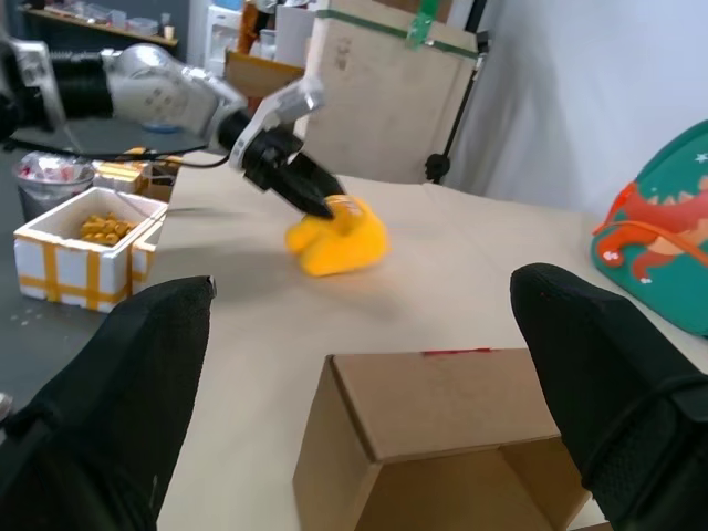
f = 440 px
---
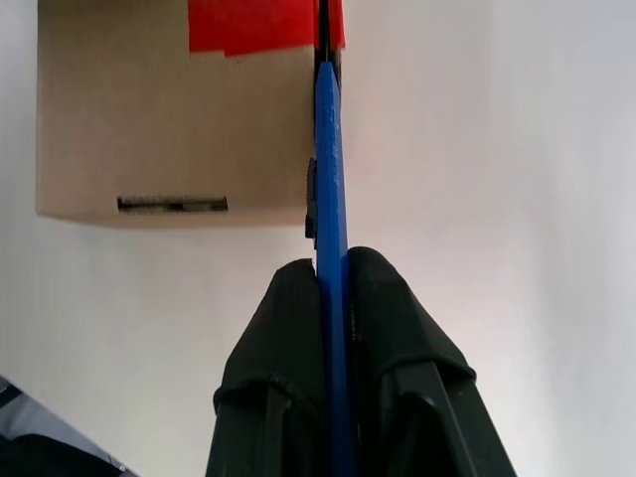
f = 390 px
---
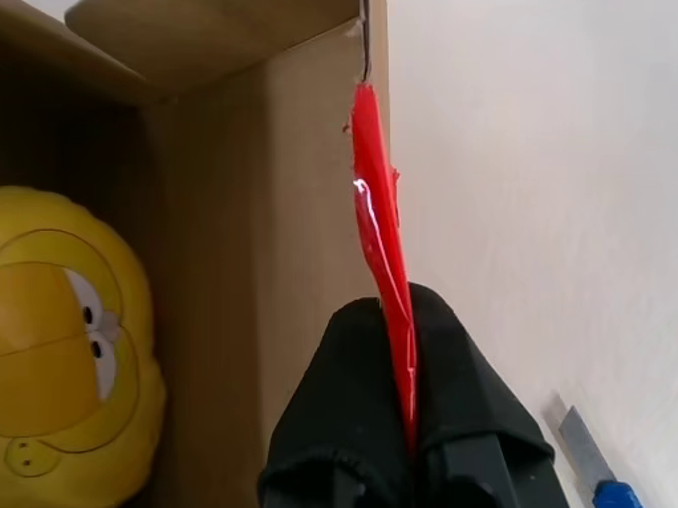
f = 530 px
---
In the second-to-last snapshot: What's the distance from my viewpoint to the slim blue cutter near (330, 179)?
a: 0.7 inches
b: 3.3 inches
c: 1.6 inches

b

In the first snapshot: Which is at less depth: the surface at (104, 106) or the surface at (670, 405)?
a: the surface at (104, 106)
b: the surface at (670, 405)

b

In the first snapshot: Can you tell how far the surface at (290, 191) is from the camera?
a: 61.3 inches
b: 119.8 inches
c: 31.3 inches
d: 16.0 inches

d

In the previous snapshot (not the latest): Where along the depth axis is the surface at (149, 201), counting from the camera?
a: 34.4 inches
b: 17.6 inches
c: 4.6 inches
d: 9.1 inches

c

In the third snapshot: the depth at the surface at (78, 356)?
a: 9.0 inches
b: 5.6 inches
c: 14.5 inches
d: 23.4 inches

b

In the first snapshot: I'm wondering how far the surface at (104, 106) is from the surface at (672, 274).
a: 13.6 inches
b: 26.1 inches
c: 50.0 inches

b

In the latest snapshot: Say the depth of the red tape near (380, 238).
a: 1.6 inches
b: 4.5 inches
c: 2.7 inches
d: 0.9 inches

c

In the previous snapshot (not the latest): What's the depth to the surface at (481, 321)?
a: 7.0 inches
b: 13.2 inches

a

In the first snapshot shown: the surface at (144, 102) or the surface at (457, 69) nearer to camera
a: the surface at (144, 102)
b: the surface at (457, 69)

a

